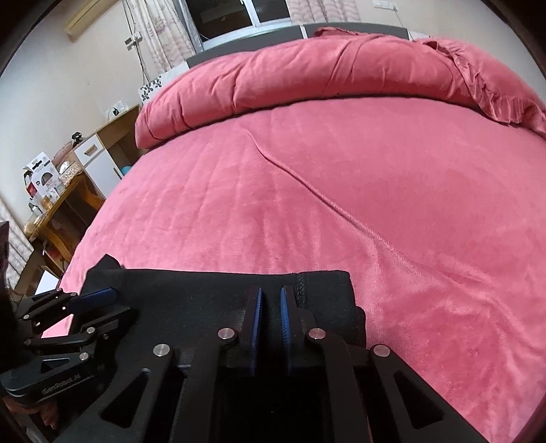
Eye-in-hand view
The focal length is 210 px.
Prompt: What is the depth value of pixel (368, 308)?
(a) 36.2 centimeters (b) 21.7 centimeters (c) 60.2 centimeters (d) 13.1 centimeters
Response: d

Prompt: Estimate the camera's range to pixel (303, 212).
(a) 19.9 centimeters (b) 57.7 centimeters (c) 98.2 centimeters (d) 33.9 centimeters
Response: a

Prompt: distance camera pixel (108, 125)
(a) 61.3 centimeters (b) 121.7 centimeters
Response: b

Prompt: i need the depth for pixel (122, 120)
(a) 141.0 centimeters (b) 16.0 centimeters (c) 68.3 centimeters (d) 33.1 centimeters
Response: a

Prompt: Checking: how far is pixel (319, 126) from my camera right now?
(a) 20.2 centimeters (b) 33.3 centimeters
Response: b

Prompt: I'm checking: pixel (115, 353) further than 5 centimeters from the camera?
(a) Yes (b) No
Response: a

